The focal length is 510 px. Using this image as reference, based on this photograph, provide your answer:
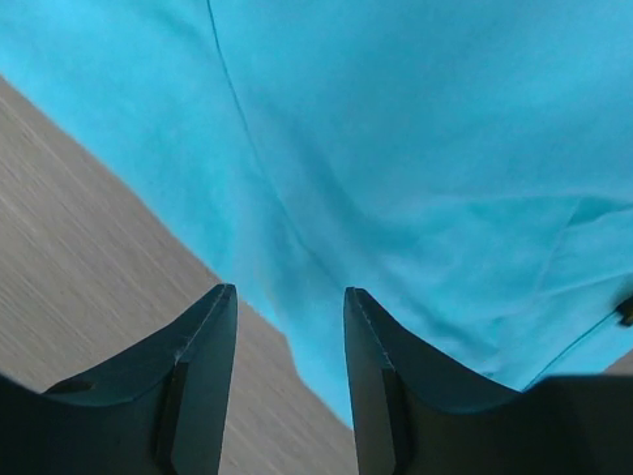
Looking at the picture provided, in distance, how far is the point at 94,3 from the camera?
170 millimetres

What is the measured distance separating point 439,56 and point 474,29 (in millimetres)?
14

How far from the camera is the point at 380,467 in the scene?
8.6 cm

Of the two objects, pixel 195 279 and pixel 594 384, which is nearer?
pixel 594 384

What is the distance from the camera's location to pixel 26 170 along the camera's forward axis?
0.198 metres

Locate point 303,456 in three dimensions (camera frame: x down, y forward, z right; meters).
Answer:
(0.108, 0.251, -0.007)

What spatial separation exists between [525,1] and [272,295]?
142 millimetres

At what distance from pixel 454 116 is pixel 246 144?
7.7cm

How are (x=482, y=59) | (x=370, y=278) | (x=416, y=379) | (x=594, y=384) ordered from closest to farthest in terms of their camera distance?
(x=594, y=384) < (x=416, y=379) < (x=482, y=59) < (x=370, y=278)

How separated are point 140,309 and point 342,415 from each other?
0.329 ft

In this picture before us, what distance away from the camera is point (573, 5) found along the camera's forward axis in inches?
6.82

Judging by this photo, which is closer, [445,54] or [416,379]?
[416,379]

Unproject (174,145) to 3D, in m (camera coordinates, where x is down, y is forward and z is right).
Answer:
(-0.035, 0.191, -0.054)

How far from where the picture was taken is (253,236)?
8.16 inches

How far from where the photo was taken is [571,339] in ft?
0.716

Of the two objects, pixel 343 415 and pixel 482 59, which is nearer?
pixel 482 59

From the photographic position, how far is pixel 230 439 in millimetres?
247

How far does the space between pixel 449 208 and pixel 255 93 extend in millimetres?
83

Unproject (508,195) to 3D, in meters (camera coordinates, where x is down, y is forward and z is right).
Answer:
(-0.015, 0.189, 0.070)

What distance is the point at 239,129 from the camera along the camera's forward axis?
19.1 centimetres

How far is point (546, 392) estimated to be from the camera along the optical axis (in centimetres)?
3.7

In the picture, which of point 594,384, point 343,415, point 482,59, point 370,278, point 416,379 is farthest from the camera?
point 343,415

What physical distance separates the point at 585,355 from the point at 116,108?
0.701 feet
